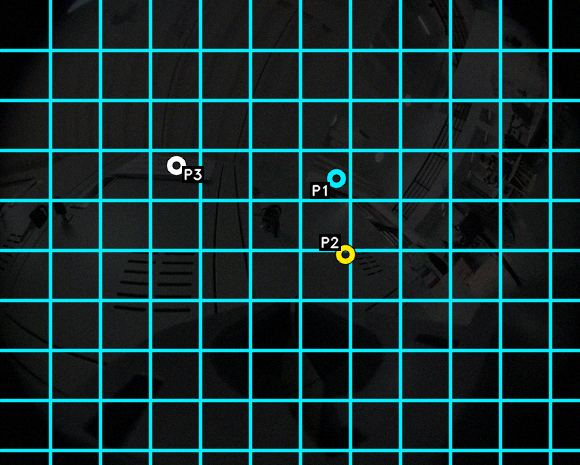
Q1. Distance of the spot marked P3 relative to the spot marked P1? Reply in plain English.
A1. Around 5276 millimetres, point to point.

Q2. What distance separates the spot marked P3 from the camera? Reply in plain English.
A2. Close to 249 millimetres.

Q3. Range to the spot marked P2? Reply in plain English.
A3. Depth: 217 millimetres.

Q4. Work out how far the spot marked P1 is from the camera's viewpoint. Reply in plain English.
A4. Its depth is about 4793 millimetres.

